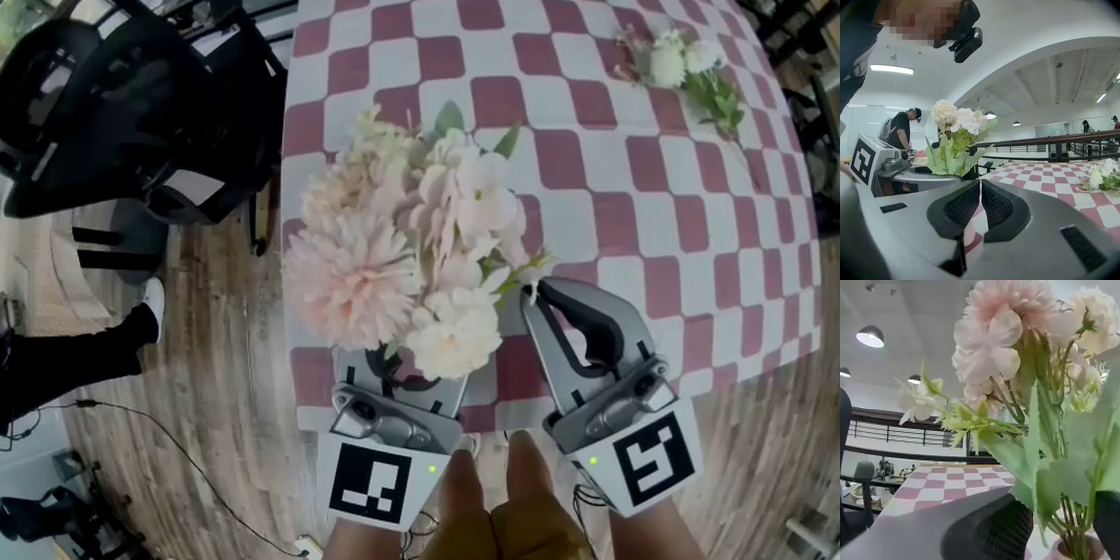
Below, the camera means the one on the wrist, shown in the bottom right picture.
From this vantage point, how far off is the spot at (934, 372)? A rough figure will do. Approximately 667 cm.
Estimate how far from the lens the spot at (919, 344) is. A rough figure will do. About 559 cm.
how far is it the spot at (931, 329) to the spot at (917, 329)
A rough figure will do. Straight line: 48 cm.
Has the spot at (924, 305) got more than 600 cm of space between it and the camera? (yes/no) no
